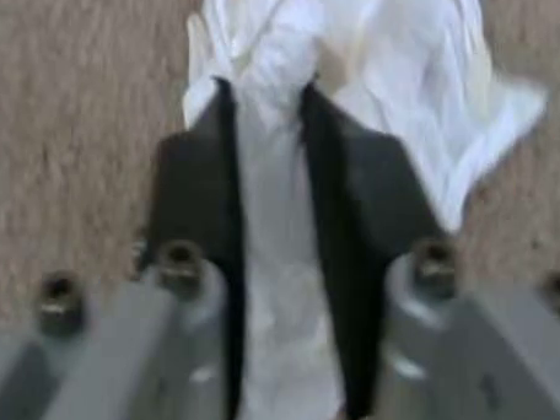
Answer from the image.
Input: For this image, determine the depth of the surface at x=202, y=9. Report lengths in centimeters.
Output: around 14.6 centimeters
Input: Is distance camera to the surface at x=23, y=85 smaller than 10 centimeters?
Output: no
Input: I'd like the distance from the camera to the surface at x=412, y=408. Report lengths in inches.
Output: around 3.5 inches
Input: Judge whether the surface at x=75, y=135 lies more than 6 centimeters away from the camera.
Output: yes
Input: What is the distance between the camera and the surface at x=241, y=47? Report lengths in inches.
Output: around 5.3 inches
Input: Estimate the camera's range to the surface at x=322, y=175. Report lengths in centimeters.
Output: around 11.3 centimeters
